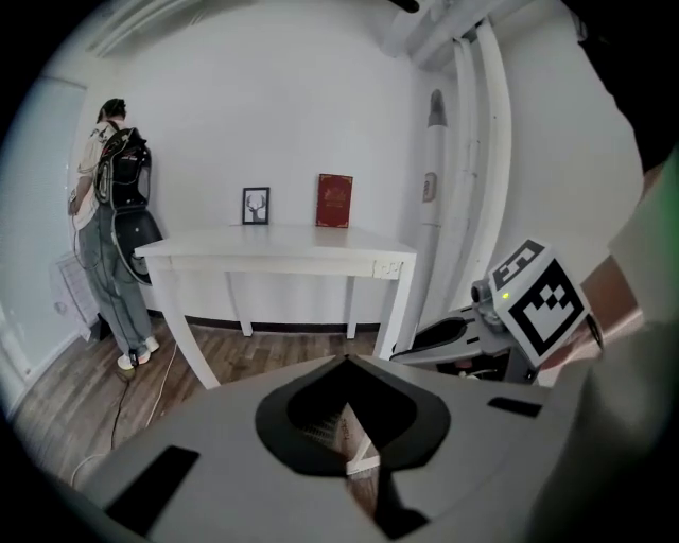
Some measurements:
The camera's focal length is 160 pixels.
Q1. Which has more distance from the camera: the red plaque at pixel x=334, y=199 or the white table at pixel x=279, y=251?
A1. The red plaque

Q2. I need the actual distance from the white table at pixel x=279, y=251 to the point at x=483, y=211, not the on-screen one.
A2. Approximately 703 mm

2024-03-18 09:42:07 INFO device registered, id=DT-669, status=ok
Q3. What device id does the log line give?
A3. DT-669

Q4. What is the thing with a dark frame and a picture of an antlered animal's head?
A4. It is a small framed picture.

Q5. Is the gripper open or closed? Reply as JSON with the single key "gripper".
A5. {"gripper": "open"}

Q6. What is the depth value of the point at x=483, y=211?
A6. Approximately 468 mm

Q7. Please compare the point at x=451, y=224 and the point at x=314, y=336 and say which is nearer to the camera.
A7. The point at x=451, y=224

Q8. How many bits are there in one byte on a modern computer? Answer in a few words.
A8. Eight bits

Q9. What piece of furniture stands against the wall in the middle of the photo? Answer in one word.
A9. Table

